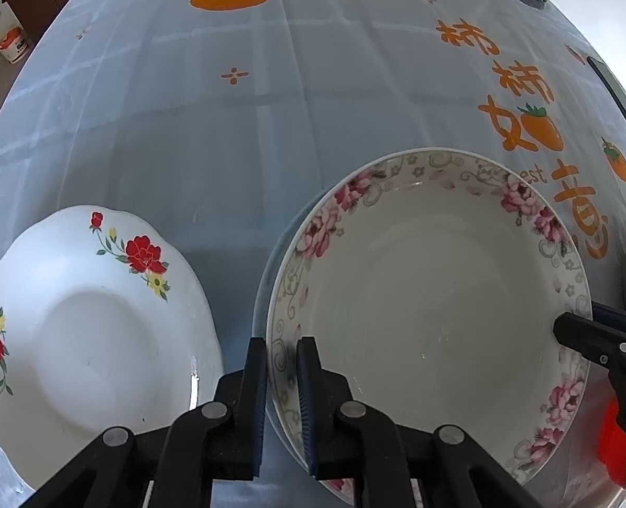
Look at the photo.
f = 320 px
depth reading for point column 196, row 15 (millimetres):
243
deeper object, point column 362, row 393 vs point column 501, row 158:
point column 501, row 158
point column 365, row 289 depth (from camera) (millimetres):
152
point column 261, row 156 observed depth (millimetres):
192
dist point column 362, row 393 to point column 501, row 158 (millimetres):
196
